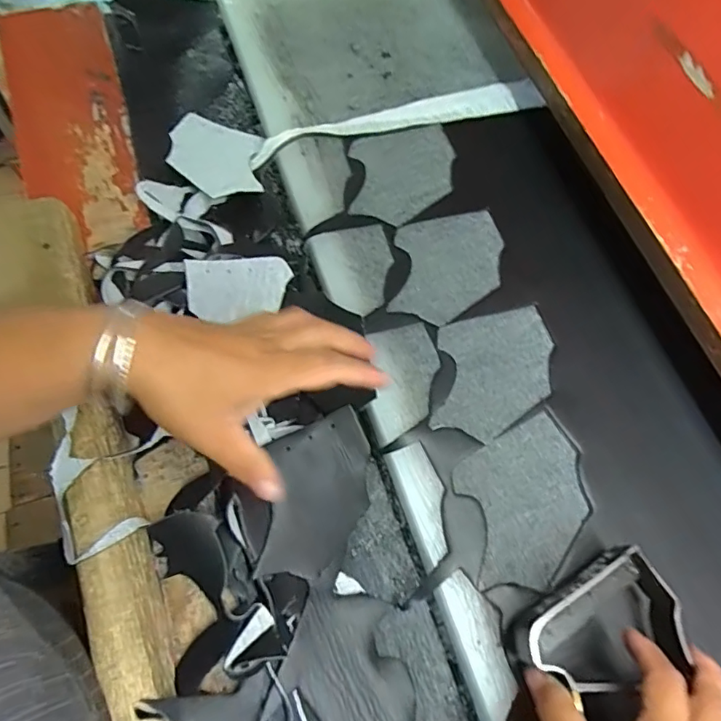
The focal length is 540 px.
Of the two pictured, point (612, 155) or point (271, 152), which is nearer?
point (612, 155)

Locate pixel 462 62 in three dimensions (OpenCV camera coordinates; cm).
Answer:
(11.5, -33.5, 60.3)

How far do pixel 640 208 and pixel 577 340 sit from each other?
12.2 cm

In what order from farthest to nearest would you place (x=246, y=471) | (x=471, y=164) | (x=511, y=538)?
(x=471, y=164), (x=511, y=538), (x=246, y=471)

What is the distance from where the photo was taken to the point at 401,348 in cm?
46.6

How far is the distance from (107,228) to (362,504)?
0.344m

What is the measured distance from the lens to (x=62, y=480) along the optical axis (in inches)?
14.79

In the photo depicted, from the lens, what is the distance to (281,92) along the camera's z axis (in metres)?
0.559

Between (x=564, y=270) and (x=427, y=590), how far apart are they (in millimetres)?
312

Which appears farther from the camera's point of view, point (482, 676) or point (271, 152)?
point (271, 152)

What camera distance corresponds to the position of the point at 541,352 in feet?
1.545

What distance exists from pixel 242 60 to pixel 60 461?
1.526ft

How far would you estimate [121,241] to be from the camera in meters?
0.494

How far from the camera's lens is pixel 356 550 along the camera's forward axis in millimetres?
430

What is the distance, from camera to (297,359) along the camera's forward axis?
0.328 m

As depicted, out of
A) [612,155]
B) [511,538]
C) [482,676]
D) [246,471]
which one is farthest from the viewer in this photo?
[612,155]

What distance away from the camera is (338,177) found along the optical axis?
1.742 ft

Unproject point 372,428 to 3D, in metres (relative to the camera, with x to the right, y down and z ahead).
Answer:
(0.011, 0.057, 0.452)

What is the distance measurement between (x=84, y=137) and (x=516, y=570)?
1.828ft

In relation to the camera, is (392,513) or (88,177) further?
(88,177)

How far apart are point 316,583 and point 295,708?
80mm

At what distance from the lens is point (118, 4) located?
0.556 m

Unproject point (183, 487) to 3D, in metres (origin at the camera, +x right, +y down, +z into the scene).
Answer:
(-0.138, 0.100, 0.423)
